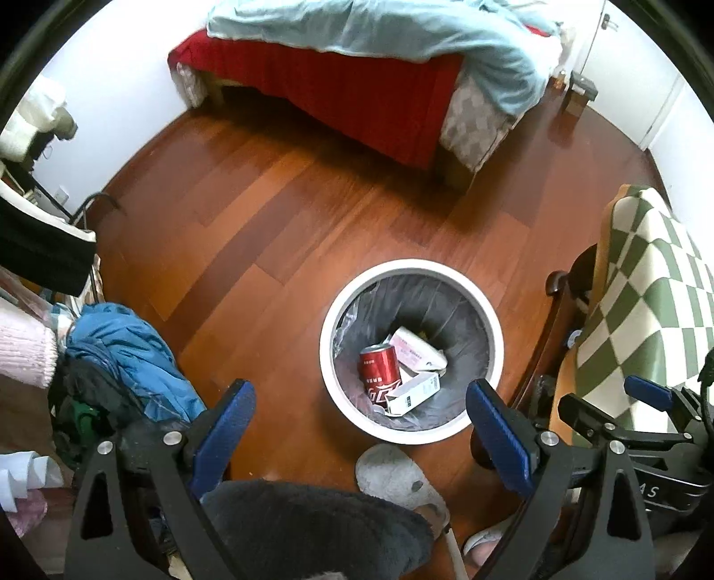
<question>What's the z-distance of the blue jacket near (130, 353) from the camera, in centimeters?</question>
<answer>44.1</answer>
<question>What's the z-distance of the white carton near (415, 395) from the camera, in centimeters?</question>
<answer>43.7</answer>
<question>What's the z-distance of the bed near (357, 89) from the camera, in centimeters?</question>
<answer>58.7</answer>
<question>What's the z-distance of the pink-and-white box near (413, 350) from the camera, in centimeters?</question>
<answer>50.0</answer>
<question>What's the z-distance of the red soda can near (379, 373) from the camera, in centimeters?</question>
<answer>46.9</answer>
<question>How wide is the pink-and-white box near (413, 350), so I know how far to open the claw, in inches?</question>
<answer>2.4</answer>
